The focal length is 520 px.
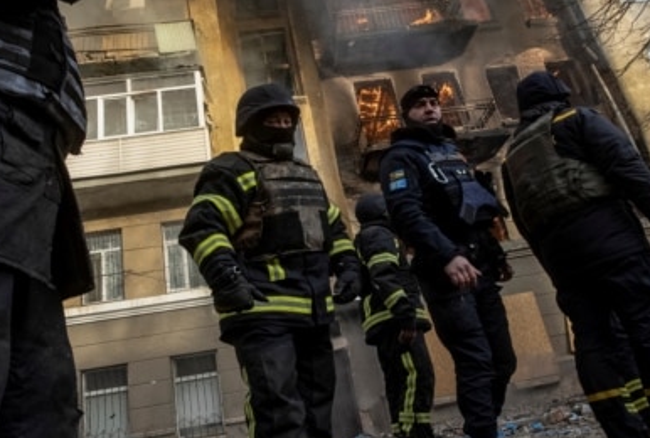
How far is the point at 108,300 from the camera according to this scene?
11689 mm

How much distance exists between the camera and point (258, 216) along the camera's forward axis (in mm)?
2780

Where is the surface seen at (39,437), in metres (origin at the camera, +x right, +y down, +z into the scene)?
(-0.76, 0.58, 1.42)

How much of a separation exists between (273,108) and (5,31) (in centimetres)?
168

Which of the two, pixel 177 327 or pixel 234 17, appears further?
pixel 234 17

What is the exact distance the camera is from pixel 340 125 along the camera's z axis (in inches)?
584

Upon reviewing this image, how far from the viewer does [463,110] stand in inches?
556

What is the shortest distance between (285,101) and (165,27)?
1212 cm

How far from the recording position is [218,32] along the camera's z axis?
15.6 meters

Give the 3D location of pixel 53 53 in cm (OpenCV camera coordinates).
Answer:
(-84, -52, 161)

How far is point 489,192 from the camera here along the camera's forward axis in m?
3.28

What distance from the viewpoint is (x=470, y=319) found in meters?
2.85

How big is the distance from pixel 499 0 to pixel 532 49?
2.29m

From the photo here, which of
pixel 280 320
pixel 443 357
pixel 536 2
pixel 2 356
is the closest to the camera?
pixel 2 356

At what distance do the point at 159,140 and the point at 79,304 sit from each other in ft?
13.2

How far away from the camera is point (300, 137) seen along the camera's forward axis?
1426cm

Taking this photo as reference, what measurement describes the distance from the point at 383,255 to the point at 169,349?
902 cm

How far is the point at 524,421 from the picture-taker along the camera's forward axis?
6.76 m

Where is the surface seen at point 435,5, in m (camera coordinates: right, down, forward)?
(3.42, -6.61, 15.72)

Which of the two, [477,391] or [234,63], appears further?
[234,63]

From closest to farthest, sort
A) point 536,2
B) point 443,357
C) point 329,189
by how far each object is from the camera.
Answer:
point 443,357 → point 329,189 → point 536,2

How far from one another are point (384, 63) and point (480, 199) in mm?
13239

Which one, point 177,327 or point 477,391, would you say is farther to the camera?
point 177,327
